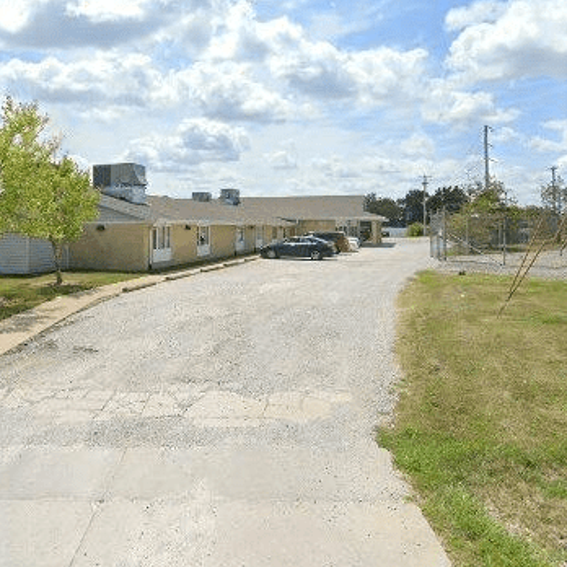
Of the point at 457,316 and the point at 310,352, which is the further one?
the point at 457,316

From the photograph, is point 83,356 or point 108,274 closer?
point 83,356

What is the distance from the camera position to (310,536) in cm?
490

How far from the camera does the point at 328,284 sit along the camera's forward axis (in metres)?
21.2

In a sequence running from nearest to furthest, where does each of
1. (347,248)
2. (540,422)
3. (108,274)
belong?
(540,422) → (108,274) → (347,248)

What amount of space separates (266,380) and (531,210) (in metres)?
46.0

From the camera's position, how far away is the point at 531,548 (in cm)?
484

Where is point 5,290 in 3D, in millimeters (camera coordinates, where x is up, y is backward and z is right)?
(-247, -19117, -9407)

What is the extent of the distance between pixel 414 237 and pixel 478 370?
2638 inches

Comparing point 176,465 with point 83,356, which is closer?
point 176,465

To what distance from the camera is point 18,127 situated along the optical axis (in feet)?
50.5

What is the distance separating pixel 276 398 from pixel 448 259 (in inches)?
949

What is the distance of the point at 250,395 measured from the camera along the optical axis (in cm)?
850

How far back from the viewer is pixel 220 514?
5204 millimetres

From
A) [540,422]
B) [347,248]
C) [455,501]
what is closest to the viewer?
[455,501]

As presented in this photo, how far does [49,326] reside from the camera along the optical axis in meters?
13.0

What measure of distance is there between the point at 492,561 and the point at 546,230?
40.6 meters

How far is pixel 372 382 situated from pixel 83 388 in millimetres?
4282

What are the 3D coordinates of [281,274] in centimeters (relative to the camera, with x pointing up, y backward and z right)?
(43, -2483, -20)

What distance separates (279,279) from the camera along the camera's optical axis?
2278 centimetres

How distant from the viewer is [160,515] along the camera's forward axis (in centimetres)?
512

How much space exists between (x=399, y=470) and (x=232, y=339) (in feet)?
20.0

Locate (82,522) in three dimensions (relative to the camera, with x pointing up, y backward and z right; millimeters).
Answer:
(-1970, -4947, -1690)
